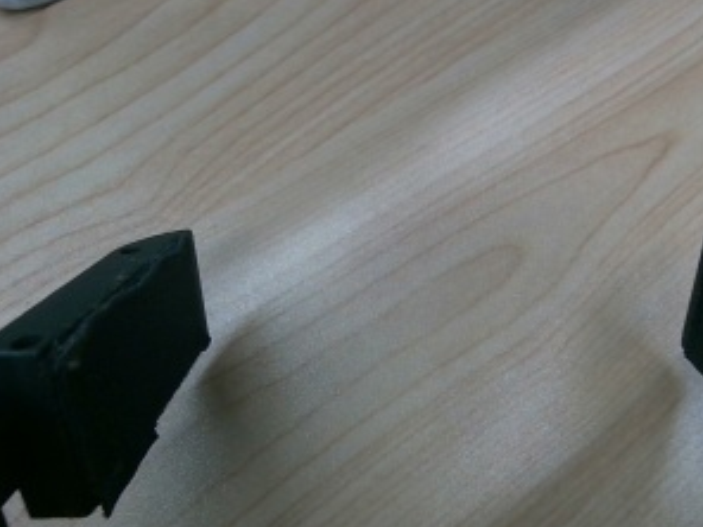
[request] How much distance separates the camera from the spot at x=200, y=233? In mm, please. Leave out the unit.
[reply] 117
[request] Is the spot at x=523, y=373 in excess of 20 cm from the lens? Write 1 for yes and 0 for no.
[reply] 0
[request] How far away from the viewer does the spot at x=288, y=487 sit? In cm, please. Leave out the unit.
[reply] 9.4
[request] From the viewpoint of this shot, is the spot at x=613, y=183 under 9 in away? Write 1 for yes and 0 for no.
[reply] 1
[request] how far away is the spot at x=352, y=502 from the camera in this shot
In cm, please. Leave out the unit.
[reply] 9.2
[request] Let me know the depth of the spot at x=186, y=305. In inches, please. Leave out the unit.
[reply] 3.4
